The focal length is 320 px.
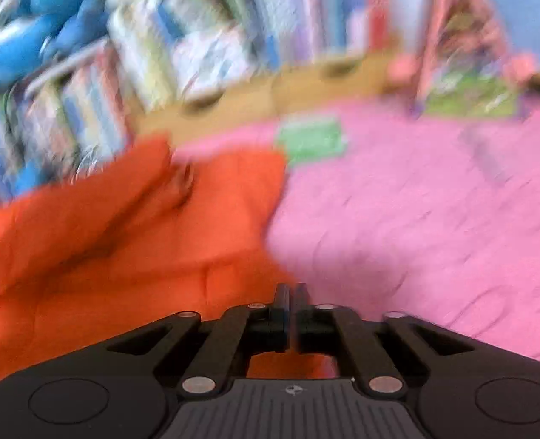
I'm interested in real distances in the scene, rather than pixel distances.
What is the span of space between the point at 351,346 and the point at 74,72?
0.635 metres

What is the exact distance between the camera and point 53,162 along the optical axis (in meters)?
0.527

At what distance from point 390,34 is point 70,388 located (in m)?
0.584

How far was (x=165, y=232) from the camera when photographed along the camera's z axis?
0.772 feet

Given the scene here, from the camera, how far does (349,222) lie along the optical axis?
254 millimetres

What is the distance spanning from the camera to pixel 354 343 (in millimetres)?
74

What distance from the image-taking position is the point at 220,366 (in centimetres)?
6.4

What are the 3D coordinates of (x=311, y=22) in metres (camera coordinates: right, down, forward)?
(0.063, -0.324, 0.452)

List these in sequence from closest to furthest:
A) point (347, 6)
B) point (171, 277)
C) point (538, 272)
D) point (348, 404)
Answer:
point (348, 404) < point (538, 272) < point (171, 277) < point (347, 6)

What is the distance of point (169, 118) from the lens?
1.669ft

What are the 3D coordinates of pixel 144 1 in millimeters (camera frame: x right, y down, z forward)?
(-244, -404, 462)

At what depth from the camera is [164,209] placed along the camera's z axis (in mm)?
246

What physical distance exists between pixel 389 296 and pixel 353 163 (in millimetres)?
195

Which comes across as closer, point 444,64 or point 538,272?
point 538,272

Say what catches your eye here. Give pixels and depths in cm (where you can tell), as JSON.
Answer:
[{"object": "jacket", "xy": [116, 243]}, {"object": "green card", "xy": [312, 140]}, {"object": "blanket", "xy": [457, 243], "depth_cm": 19.2}]

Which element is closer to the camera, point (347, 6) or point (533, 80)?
point (533, 80)

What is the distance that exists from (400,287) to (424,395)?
14.0cm

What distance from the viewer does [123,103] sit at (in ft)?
1.682
